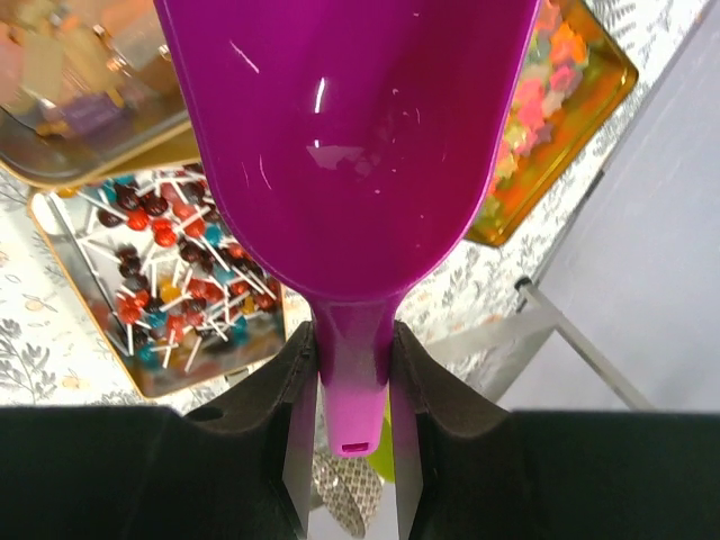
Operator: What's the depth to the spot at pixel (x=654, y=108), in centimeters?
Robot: 46.0
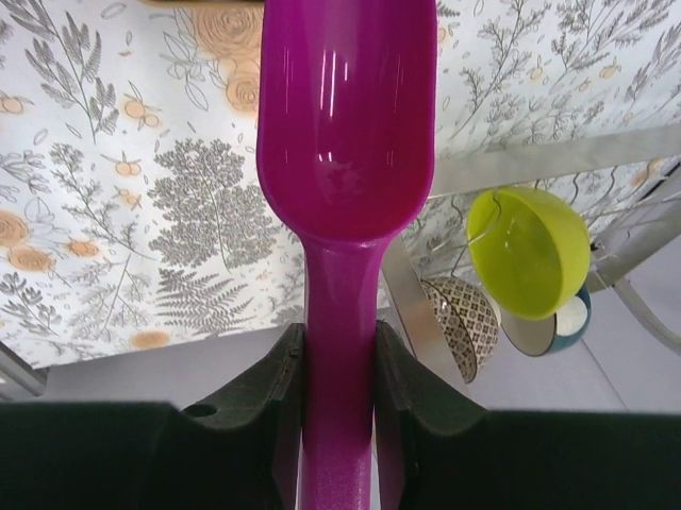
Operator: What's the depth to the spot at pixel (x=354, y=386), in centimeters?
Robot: 12.1
